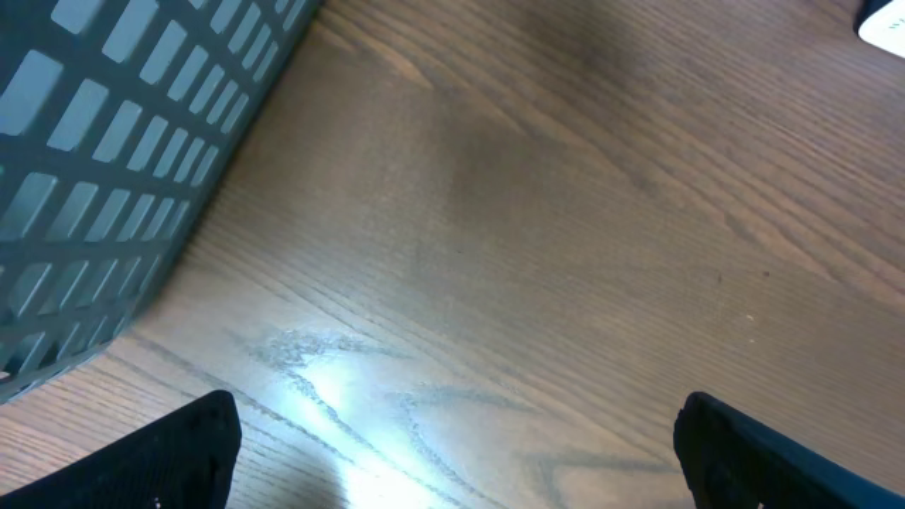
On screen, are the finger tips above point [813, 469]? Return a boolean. true
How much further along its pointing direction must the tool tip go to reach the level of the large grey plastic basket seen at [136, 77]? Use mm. 118 mm
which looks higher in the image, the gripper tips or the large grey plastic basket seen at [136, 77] the large grey plastic basket seen at [136, 77]
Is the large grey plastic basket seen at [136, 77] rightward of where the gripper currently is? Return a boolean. false
